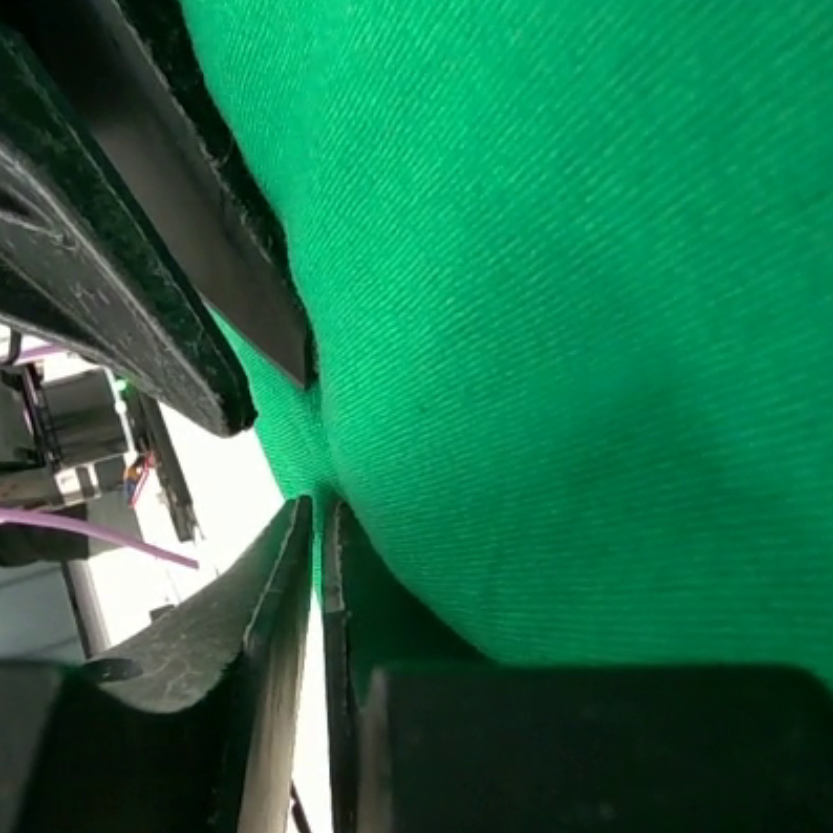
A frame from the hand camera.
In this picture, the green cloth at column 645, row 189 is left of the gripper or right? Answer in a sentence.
Aligning the TCP with the green cloth at column 645, row 189 requires a shift to the right.
